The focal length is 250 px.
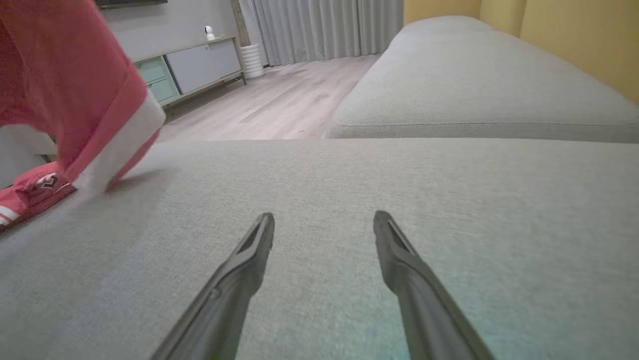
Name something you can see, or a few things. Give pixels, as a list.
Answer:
- hanging garment [75,90]

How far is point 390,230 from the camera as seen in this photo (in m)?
0.095

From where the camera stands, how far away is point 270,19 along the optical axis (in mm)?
3295

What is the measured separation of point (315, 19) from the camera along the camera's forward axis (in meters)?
3.129

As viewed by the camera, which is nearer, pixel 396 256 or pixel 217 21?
pixel 396 256

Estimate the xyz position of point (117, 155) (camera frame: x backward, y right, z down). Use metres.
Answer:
(-0.292, -0.246, -0.054)

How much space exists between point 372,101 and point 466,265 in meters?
0.444

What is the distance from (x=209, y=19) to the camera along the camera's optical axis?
8.600 feet

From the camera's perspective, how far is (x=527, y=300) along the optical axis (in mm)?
123

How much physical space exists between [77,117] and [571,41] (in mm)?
1081

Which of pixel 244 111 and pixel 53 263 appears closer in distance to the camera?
pixel 53 263

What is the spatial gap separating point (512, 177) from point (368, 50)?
11.586 ft

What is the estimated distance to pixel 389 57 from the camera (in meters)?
0.884

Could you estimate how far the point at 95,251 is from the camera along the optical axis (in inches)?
8.60

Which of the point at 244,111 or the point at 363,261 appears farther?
the point at 244,111

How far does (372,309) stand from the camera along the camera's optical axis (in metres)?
0.133

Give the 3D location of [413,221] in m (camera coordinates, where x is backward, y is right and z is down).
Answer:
(-0.178, 0.068, 0.015)

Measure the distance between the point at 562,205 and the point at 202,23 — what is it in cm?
334.3
